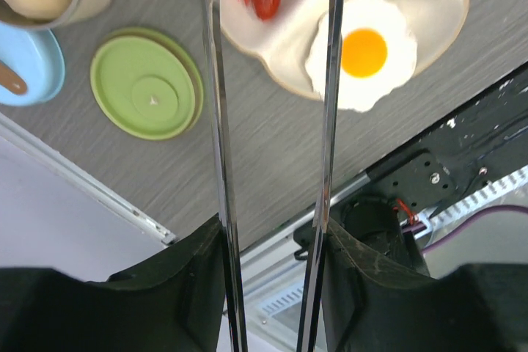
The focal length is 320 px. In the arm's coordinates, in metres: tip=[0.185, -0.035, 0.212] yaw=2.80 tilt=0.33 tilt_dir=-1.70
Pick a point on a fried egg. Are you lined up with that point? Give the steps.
Fried egg: at (378, 58)
Spot straight below the gripper: (289, 91)
Error right in the image: about 0.075 m
Error up in the image: about 0.040 m
Image right, in the arm's axes = (cos(yaw), sin(yaw)) = (cos(2.80), sin(2.80)) = (-0.942, 0.335)
Image up, in the arm's axes = (-sin(yaw), cos(yaw)) = (-0.335, -0.942)
Move = error right * image right + error up * image up = 0.075 * (-0.942, 0.335) + 0.040 * (-0.335, -0.942) = (-0.084, -0.013) m
Target = tip + move = (0.185, -0.035) + (-0.084, -0.013) = (0.101, -0.048) m
Distance to move = sqrt((-0.084)^2 + (-0.013)^2) = 0.085 m
Lined up (within 0.02 m)? 0.085 >= 0.02, so no
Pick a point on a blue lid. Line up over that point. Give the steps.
Blue lid: at (28, 51)
Spot straight below the gripper: (289, 91)
Error right in the image: about -0.243 m
Error up in the image: about 0.042 m
Image right, in the arm's axes = (cos(yaw), sin(yaw)) = (cos(2.80), sin(2.80)) = (-0.942, 0.335)
Image up, in the arm's axes = (-sin(yaw), cos(yaw)) = (-0.335, -0.942)
Move = error right * image right + error up * image up = -0.243 * (-0.942, 0.335) + 0.042 * (-0.335, -0.942) = (0.215, -0.121) m
Target = tip + move = (0.185, -0.035) + (0.215, -0.121) = (0.400, -0.156) m
Distance to move = sqrt(0.215^2 + (-0.121)^2) = 0.247 m
Lined up already (within 0.02 m)? 0.247 >= 0.02, so no
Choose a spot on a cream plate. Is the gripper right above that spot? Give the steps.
Cream plate: at (276, 39)
Spot straight below the gripper: (289, 91)
Error right in the image: about -0.010 m
Error up in the image: about 0.054 m
Image right, in the arm's axes = (cos(yaw), sin(yaw)) = (cos(2.80), sin(2.80)) = (-0.942, 0.335)
Image up, in the arm's axes = (-sin(yaw), cos(yaw)) = (-0.335, -0.942)
Move = error right * image right + error up * image up = -0.010 * (-0.942, 0.335) + 0.054 * (-0.335, -0.942) = (-0.009, -0.054) m
Target = tip + move = (0.185, -0.035) + (-0.009, -0.054) = (0.176, -0.089) m
Distance to move = sqrt((-0.009)^2 + (-0.054)^2) = 0.055 m
Lined up (within 0.02 m)? 0.055 >= 0.02, so no
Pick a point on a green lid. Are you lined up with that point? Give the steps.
Green lid: at (142, 87)
Spot straight below the gripper: (289, 91)
Error right in the image: about -0.147 m
Error up in the image: about 0.006 m
Image right, in the arm's axes = (cos(yaw), sin(yaw)) = (cos(2.80), sin(2.80)) = (-0.942, 0.335)
Image up, in the arm's axes = (-sin(yaw), cos(yaw)) = (-0.335, -0.942)
Move = error right * image right + error up * image up = -0.147 * (-0.942, 0.335) + 0.006 * (-0.335, -0.942) = (0.136, -0.055) m
Target = tip + move = (0.185, -0.035) + (0.136, -0.055) = (0.321, -0.090) m
Distance to move = sqrt(0.136^2 + (-0.055)^2) = 0.147 m
Lined up (within 0.02 m)? 0.147 >= 0.02, so no
